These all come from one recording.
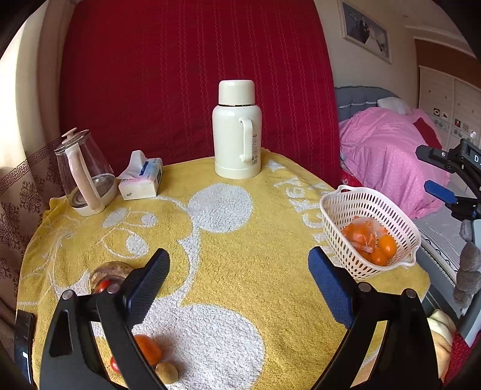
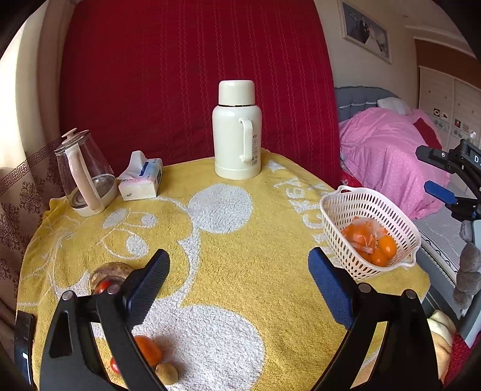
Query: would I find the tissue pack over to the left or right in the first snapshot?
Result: left
